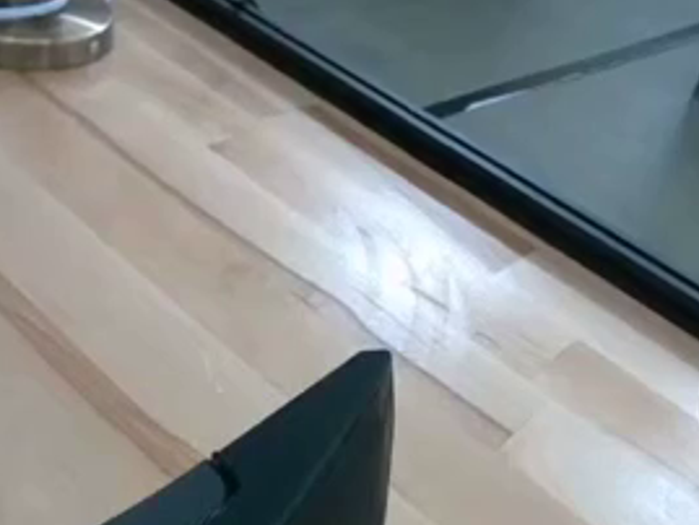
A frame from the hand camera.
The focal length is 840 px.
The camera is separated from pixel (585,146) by 95.1 inches.
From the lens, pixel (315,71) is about 21.4 inches away.
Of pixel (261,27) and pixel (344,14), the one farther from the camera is pixel (344,14).
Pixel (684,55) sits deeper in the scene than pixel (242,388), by 112.9 inches.
